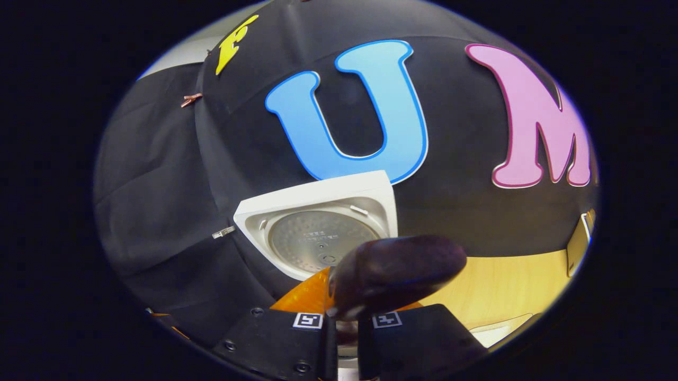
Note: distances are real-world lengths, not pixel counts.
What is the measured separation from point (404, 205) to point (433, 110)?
0.227 m

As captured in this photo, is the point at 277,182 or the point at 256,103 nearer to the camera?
the point at 256,103

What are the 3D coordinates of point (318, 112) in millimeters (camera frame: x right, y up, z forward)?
(-38, 170, 275)

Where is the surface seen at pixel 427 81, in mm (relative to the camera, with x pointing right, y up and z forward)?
(126, 185, 168)

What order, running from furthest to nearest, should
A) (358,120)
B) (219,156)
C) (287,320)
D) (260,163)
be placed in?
(219,156)
(260,163)
(358,120)
(287,320)

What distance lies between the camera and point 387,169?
300 mm

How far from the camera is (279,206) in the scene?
7.88 inches

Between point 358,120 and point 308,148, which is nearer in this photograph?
point 358,120

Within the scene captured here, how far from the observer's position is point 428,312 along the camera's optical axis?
0.060m

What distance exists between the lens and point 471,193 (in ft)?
0.842

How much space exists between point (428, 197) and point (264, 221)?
0.301m

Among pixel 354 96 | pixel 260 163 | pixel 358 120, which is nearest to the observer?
pixel 354 96

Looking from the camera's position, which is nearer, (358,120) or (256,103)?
(358,120)

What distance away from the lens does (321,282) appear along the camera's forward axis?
111 millimetres

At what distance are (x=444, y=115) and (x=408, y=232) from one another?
0.322 m

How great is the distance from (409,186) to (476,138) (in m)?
0.168

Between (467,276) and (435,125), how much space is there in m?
0.488

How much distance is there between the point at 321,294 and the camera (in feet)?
0.313

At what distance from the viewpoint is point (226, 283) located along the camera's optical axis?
51.3 centimetres

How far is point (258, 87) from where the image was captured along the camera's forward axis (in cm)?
27.3

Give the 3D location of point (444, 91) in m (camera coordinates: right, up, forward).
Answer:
(0.151, 0.170, 0.166)

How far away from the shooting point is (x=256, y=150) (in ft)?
1.290

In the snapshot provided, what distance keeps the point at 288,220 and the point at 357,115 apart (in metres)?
0.219
